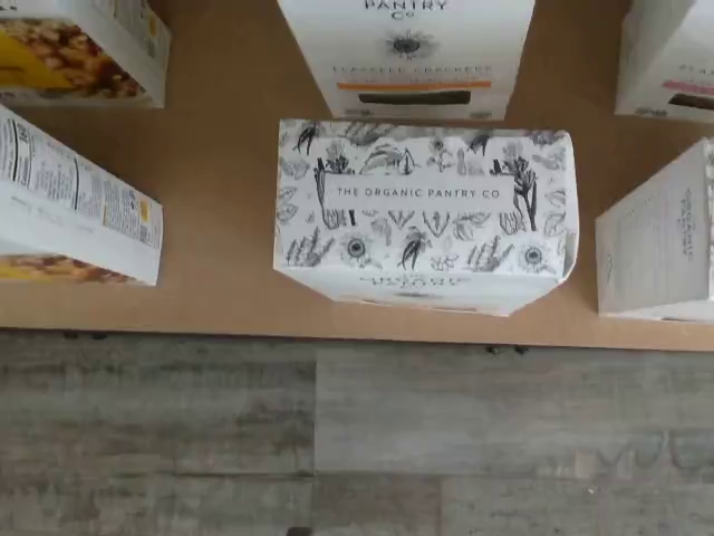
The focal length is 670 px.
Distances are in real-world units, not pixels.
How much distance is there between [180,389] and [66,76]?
0.243m

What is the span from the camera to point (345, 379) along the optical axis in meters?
0.524

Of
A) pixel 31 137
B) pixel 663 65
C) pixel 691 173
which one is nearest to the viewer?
pixel 691 173

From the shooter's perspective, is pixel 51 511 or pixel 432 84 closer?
pixel 432 84

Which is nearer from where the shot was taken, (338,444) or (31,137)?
(31,137)

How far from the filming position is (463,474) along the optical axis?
50.6 centimetres

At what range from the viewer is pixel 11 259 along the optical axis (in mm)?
351

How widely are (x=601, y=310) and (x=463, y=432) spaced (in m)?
0.145

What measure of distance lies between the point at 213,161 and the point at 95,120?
9.4cm

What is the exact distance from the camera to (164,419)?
0.533 metres

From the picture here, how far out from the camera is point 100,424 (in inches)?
21.13

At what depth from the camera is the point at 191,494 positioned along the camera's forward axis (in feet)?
1.715

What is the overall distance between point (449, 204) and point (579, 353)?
286 millimetres

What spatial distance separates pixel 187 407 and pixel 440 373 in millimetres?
200

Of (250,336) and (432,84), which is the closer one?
(432,84)

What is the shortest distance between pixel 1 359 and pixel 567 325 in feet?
1.458

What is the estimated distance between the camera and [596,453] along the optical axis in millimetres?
499

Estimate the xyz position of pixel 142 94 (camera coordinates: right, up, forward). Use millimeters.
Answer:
(-153, 126, 461)

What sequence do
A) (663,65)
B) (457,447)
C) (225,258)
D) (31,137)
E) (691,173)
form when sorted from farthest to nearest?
(457,447)
(225,258)
(663,65)
(31,137)
(691,173)

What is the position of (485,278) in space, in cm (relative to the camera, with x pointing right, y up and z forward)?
(5.0, 0.1, 28.1)

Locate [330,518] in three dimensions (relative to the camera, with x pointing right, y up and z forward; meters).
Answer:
(-0.027, -0.180, 0.510)

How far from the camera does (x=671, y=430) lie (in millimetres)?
496

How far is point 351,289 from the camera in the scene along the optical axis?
0.351m
